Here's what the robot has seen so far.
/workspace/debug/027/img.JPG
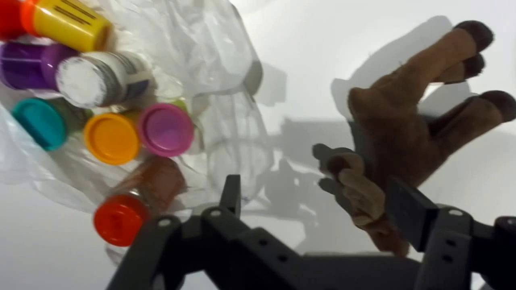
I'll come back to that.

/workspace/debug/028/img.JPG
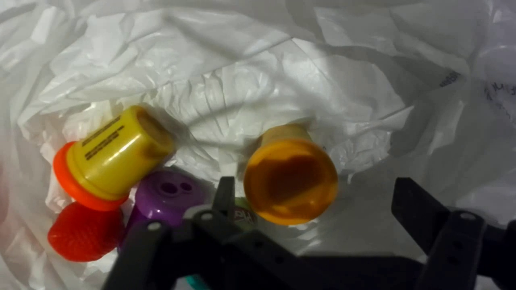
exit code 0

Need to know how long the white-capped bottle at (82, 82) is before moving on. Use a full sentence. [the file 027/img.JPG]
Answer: The longest measurement of the white-capped bottle at (82, 82) is around 0.085 meters.
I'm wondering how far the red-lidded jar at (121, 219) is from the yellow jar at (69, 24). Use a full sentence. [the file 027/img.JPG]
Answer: The distance from the yellow jar at (69, 24) to the red-lidded jar at (121, 219) is 0.176 meters.
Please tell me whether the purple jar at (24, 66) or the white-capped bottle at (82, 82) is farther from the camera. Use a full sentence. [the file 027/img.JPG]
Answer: Of the purple jar at (24, 66) and the white-capped bottle at (82, 82), the more distant from the viewpoint is the purple jar.
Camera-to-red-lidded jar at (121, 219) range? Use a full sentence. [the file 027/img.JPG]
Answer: Along the camera's viewing axis, the red-lidded jar at (121, 219) is 0.249 meters out.
